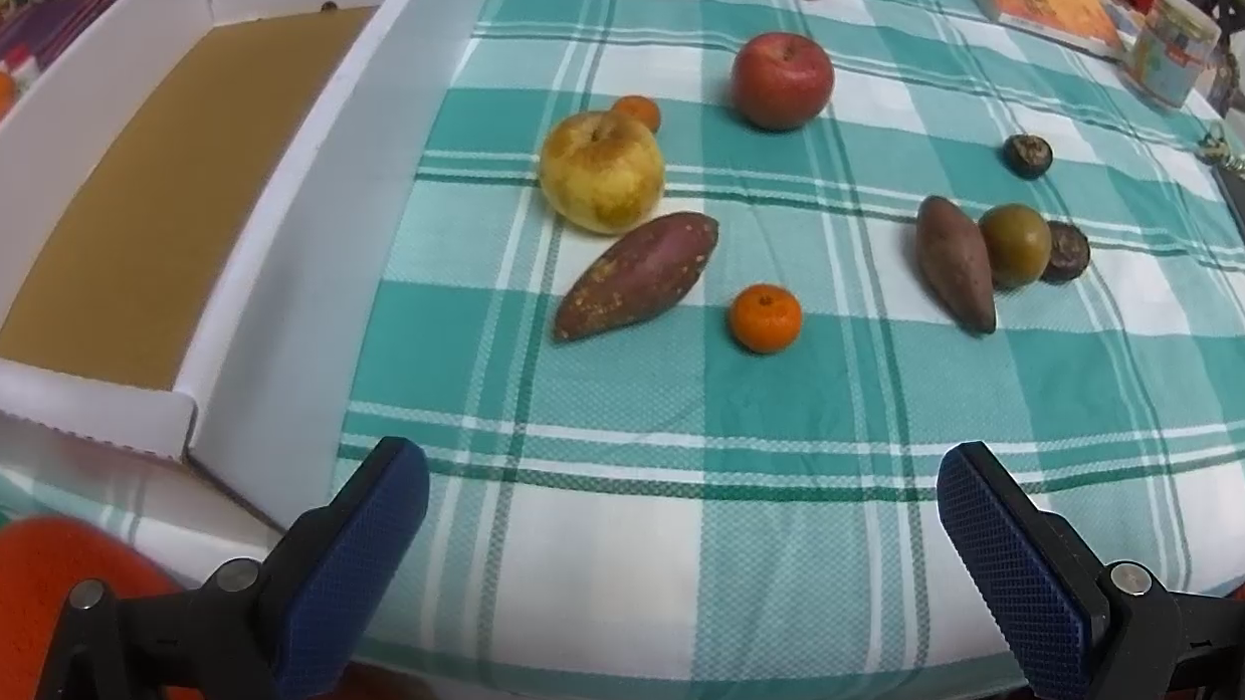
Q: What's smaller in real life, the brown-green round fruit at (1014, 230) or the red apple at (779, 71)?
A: The brown-green round fruit.
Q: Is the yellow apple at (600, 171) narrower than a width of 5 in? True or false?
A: True.
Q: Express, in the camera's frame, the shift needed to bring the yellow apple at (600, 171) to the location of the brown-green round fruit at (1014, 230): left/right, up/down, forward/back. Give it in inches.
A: 8.9 in right / 1.0 in down / 0.5 in forward.
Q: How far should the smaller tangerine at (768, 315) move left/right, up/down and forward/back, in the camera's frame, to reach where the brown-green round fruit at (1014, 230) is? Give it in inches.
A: 5.8 in right / 1.7 in up / 1.3 in forward.
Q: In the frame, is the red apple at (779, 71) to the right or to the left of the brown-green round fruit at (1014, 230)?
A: Left.
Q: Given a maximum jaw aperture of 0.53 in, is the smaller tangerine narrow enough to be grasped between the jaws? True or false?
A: False.
